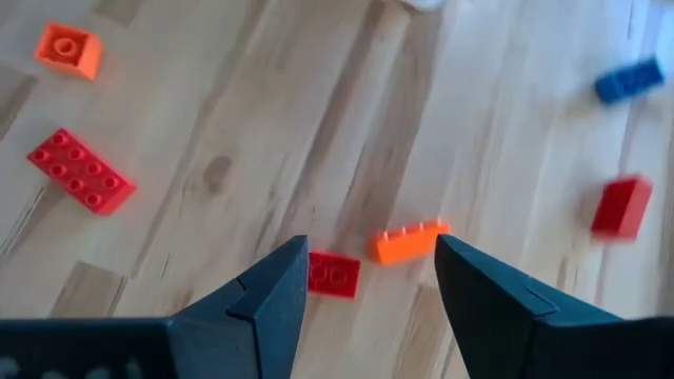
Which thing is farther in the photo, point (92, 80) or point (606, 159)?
point (606, 159)

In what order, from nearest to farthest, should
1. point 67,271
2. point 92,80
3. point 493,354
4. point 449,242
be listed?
point 493,354, point 449,242, point 67,271, point 92,80

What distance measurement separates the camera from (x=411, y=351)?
293 millimetres

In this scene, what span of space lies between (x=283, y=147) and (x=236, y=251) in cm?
9.6

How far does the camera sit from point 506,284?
72 millimetres

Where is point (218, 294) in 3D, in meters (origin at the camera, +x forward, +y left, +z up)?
(0.068, 0.025, -0.021)

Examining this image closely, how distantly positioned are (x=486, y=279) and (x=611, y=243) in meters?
0.377

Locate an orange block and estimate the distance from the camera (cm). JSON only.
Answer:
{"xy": [409, 241], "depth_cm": 28.0}

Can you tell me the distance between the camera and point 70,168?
24.8cm

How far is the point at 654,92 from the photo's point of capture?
1.300 feet

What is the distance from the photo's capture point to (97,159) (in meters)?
0.252

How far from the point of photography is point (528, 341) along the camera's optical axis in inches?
2.45

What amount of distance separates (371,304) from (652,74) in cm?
39.2

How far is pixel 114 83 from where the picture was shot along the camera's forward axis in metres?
0.280

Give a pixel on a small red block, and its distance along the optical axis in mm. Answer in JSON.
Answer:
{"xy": [334, 275], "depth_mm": 278}

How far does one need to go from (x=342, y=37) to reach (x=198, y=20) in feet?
0.431

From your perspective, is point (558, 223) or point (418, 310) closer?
point (418, 310)

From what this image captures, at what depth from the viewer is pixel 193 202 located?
0.912 ft

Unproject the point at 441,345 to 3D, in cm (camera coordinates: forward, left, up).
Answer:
(30.0, -8.8, -13.6)
